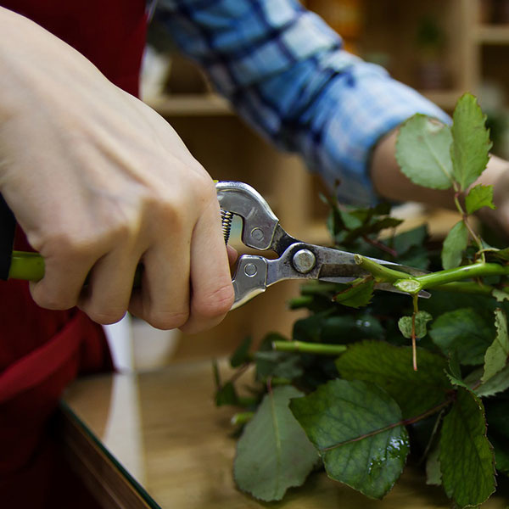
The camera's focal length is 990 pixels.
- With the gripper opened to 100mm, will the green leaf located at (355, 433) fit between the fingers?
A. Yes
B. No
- A.
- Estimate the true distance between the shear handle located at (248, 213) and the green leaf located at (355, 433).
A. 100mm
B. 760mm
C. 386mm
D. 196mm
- A.
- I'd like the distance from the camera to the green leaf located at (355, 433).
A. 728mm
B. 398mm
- B.
